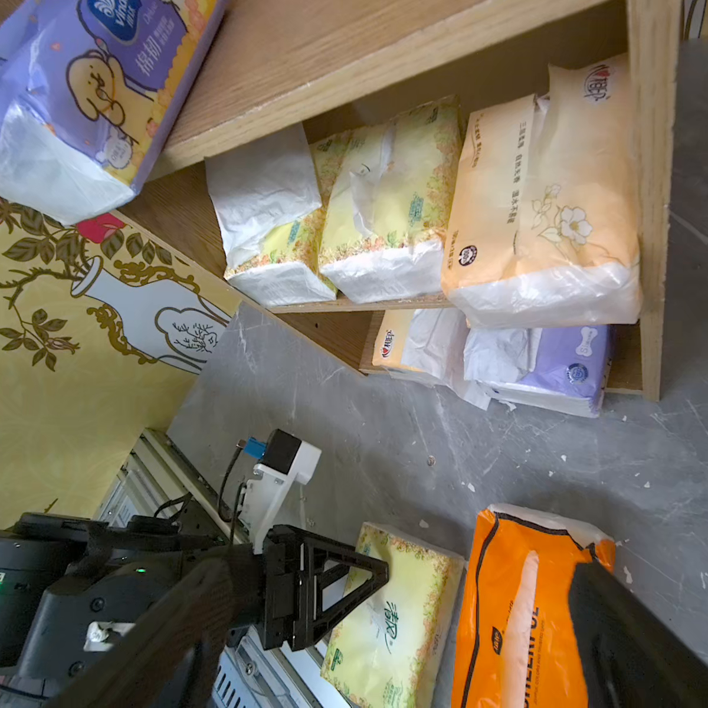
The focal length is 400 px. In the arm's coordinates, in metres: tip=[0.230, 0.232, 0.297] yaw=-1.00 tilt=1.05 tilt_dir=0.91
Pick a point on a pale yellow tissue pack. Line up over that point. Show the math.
Pale yellow tissue pack: at (386, 642)
Going straight down, the gripper lands at: (555, 587)
Error right in the image ≈ -0.141 m
Error up in the image ≈ -0.039 m
Image right, in the arm's axes = (cos(yaw), sin(yaw)) = (cos(-1.00), sin(-1.00)) = (0.540, -0.841)
Image up, in the arm's axes = (-sin(yaw), cos(yaw)) = (0.841, 0.540)
Move = error right × image right + error up × image up = -0.141 × (0.540, -0.841) + (-0.039) × (0.841, 0.540) = (-0.109, 0.098) m
New position = tip + move = (0.230, 0.232) + (-0.109, 0.098) = (0.121, 0.330) m
Distance to move = √((-0.109)² + 0.098²) = 0.147 m
Lined up already (within 0.02 m)? 0.147 ≥ 0.02, so no
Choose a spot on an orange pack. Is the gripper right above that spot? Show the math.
Orange pack: at (516, 642)
Going straight down, the gripper lands at: (555, 587)
Error right in the image ≈ -0.029 m
Error up in the image ≈ -0.030 m
Image right, in the arm's axes = (cos(yaw), sin(yaw)) = (cos(-1.00), sin(-1.00)) = (0.540, -0.841)
Image up, in the arm's axes = (-sin(yaw), cos(yaw)) = (0.841, 0.540)
Move = error right × image right + error up × image up = -0.029 × (0.540, -0.841) + (-0.030) × (0.841, 0.540) = (-0.041, 0.008) m
New position = tip + move = (0.230, 0.232) + (-0.041, 0.008) = (0.189, 0.240) m
Distance to move = √((-0.041)² + 0.008²) = 0.042 m
Lined up (within 0.02 m)? 0.042 ≥ 0.02, so no
